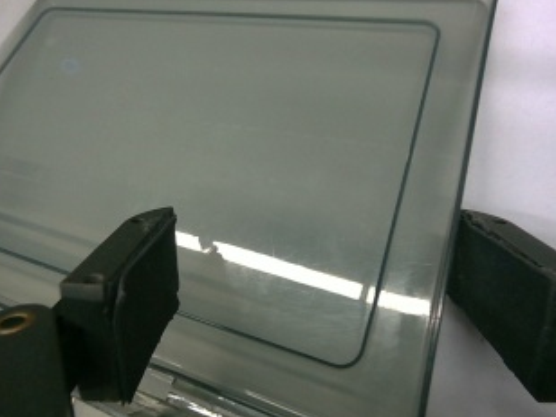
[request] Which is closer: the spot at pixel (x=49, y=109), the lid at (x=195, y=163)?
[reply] lid at (x=195, y=163)
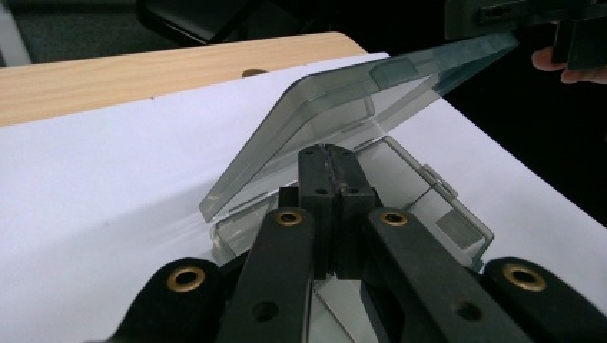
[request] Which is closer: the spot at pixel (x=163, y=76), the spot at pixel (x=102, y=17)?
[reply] spot at pixel (x=163, y=76)
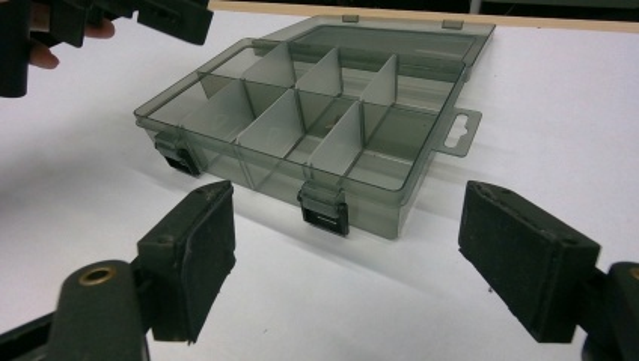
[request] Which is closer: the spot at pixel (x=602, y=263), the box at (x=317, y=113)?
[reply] spot at pixel (x=602, y=263)
